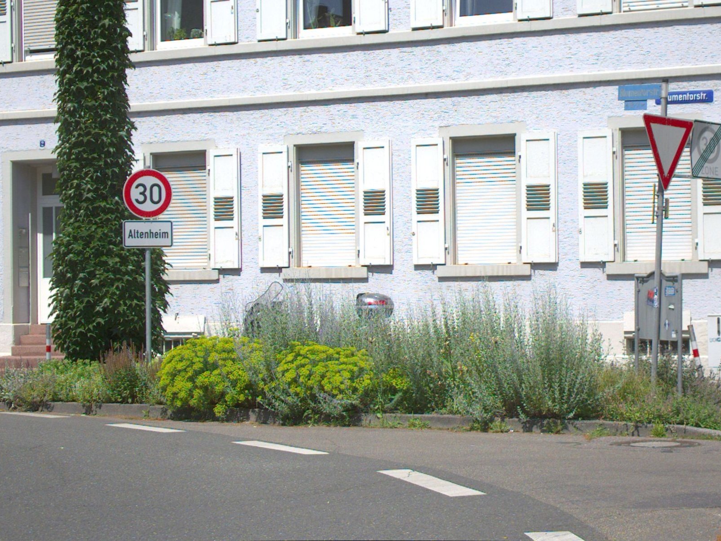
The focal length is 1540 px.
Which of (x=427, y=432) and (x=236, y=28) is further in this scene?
(x=236, y=28)

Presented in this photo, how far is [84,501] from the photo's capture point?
1004cm

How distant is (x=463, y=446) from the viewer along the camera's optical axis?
1371cm

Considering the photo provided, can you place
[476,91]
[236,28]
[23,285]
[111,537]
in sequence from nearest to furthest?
[111,537] < [476,91] < [236,28] < [23,285]

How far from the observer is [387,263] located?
2331 centimetres

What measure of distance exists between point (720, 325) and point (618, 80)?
3.74 meters

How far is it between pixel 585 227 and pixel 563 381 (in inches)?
303

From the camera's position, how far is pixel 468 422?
1529cm

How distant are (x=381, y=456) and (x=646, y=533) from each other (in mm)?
4426

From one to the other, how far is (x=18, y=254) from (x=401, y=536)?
18.6 meters

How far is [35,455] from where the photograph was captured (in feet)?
43.4

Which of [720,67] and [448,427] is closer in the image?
[448,427]

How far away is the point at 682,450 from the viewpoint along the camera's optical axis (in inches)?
528

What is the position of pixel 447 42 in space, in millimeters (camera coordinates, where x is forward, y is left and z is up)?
(22984, -1301, 3375)

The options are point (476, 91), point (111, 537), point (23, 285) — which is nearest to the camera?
point (111, 537)

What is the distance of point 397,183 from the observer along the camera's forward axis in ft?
76.5

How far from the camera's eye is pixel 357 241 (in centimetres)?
2378

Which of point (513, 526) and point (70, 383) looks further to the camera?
point (70, 383)

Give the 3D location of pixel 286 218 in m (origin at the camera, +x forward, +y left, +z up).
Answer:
(23.98, 1.15, 0.79)

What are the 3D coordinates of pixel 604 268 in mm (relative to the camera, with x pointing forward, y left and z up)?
(22011, -3489, 38)

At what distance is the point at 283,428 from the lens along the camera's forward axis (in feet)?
53.5

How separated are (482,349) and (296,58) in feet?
30.0

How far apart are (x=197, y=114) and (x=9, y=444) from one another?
11.3 meters
